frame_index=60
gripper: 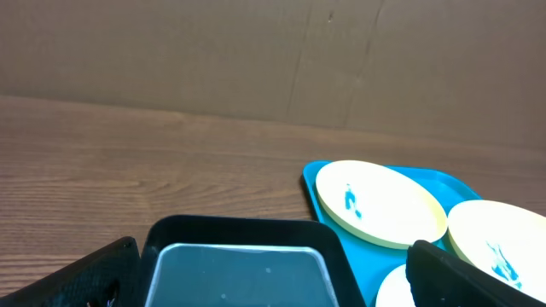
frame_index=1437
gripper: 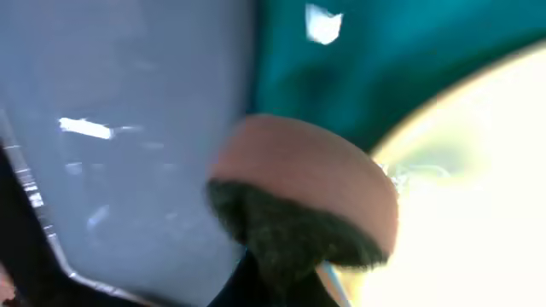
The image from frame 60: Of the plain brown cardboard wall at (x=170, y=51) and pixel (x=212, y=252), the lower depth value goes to pixel (x=212, y=252).
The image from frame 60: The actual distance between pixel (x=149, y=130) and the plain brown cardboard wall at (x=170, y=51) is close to 16.1 cm.
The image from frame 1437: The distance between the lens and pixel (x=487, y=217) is 11.6 cm.
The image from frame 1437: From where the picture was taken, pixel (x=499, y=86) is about 9.1 cm away.
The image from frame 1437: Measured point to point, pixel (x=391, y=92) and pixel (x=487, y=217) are 6.9 cm apart.
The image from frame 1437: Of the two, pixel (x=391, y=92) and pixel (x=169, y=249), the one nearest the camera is pixel (x=391, y=92).
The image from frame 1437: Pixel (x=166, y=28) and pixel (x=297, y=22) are 5.4 cm apart.
